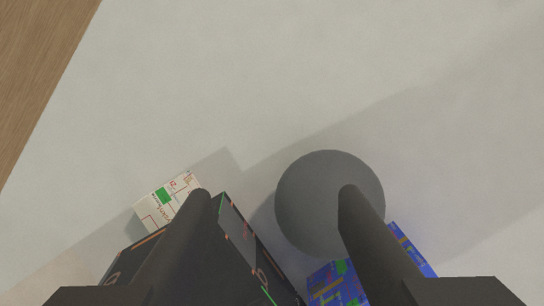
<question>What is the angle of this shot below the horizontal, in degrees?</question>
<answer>80</answer>
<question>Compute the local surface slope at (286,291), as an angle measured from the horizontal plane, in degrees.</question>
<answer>90</answer>
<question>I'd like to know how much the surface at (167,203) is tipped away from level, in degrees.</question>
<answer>0</answer>
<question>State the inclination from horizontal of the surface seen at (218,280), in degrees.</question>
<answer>10</answer>
